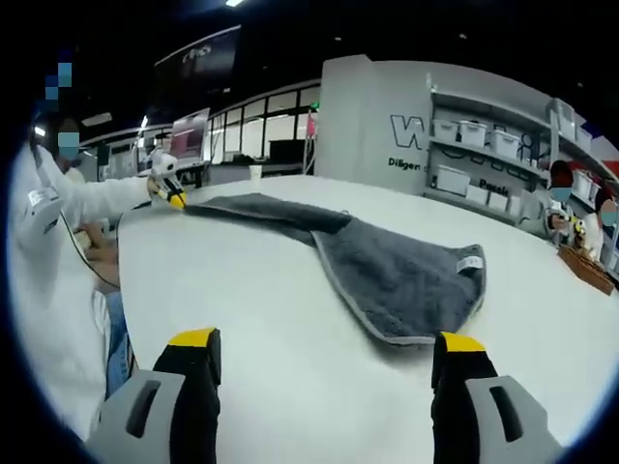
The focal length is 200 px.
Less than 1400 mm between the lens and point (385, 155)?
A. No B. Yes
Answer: A
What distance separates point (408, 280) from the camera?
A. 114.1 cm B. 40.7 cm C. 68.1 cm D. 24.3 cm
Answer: D
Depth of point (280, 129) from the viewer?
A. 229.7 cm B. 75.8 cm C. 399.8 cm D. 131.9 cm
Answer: C
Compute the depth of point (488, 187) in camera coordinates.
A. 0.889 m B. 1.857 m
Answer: B
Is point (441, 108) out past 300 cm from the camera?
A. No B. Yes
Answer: A
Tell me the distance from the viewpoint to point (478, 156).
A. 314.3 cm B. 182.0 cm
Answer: B
